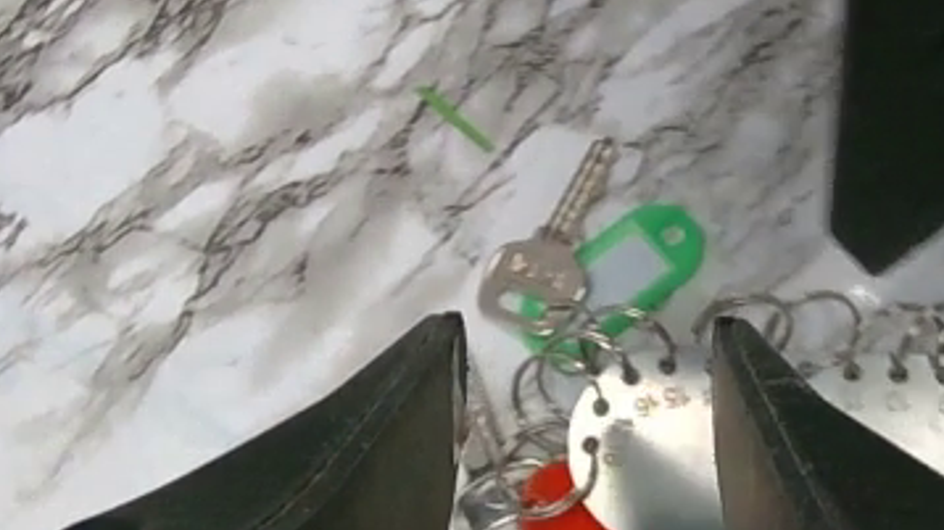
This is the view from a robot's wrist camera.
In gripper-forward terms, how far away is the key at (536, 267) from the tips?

about 70 millimeters

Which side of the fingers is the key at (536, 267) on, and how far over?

left: 16 millimeters

